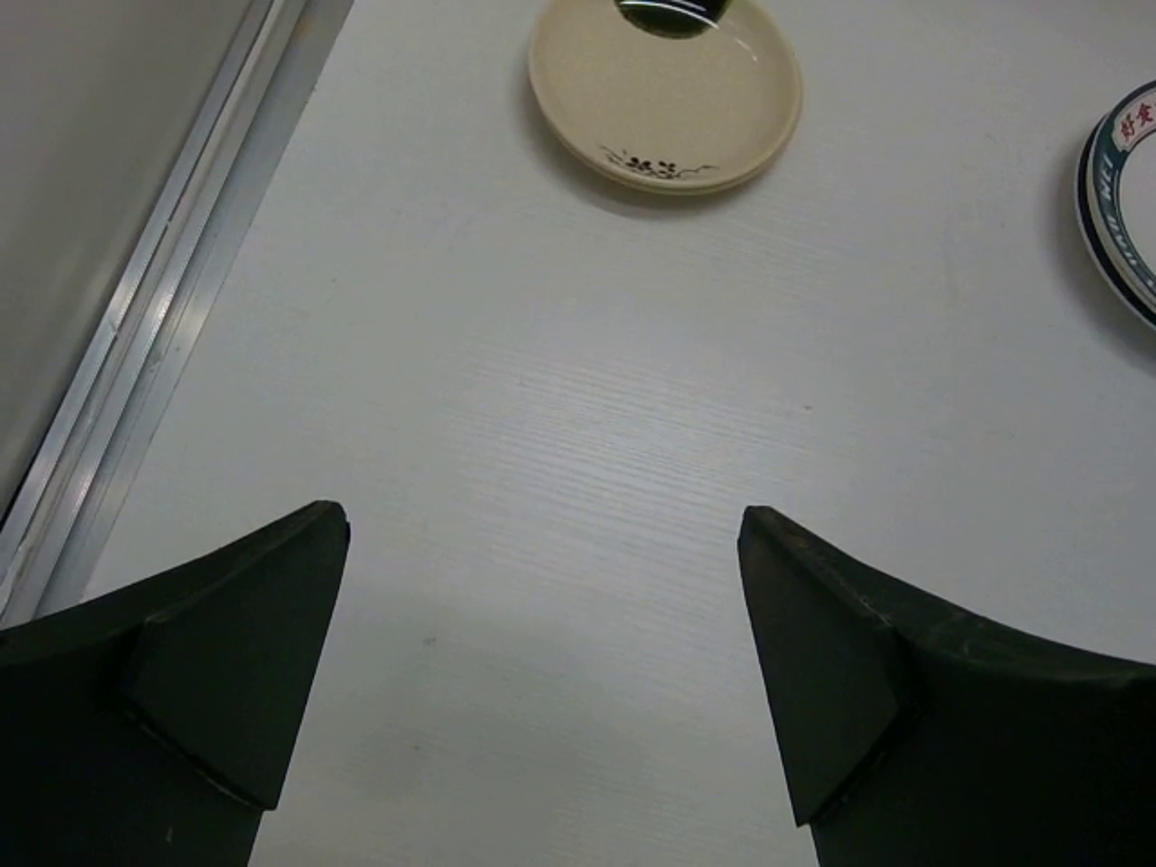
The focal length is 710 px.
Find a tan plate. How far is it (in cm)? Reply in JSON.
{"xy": [669, 116], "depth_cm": 39.7}
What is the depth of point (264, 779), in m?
0.11
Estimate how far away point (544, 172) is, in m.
0.38
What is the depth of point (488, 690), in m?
0.31
